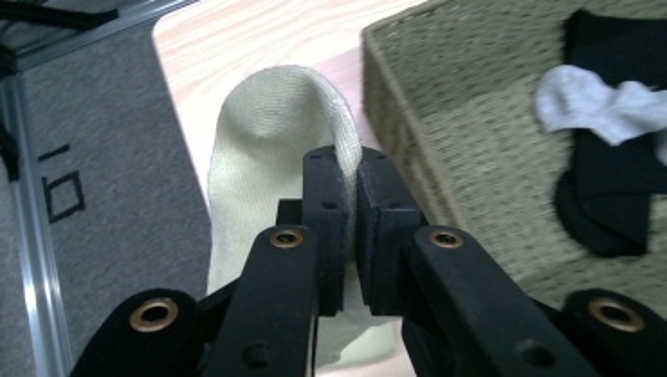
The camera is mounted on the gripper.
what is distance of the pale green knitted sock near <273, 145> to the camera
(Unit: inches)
5.9 inches
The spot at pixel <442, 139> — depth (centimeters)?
37.6 centimeters
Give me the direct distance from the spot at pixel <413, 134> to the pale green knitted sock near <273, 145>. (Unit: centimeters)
13.8 centimeters
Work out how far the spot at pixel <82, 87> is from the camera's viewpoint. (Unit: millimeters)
1124 millimeters
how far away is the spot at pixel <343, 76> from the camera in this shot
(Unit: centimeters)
40.4 centimeters
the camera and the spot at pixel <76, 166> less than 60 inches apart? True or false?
true
